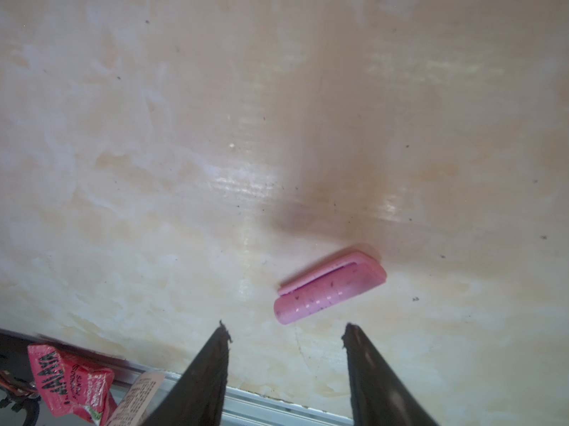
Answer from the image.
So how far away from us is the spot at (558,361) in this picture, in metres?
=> 0.121 m
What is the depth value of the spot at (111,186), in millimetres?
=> 119 mm
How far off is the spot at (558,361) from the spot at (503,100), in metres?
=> 0.132 m
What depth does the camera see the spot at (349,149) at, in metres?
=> 0.089 m
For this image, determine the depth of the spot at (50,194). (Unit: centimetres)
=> 13.0 cm
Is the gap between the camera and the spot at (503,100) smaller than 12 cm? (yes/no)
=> Yes
